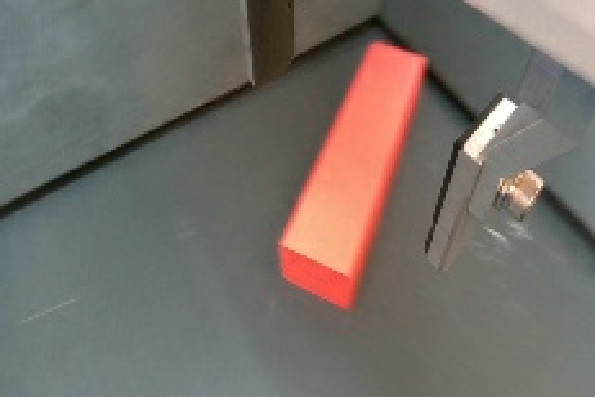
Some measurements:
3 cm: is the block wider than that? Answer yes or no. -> Yes.
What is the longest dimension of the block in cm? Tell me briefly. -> The estimated length of the block is 15.1 cm.
